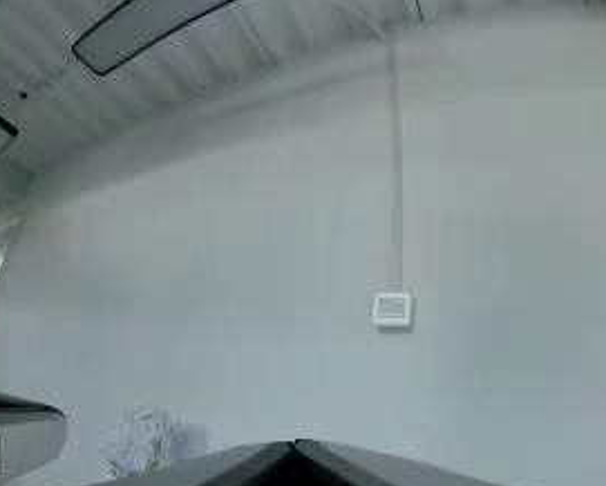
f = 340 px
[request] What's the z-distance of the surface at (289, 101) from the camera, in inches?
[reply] 54.9 in.
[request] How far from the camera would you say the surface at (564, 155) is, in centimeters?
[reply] 79.2 cm.
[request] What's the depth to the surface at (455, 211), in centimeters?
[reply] 85.8 cm.
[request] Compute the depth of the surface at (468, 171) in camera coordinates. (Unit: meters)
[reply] 0.897 m.
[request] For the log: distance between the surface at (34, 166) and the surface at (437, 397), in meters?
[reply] 3.449 m.
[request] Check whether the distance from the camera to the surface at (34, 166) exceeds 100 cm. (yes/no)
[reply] Yes.
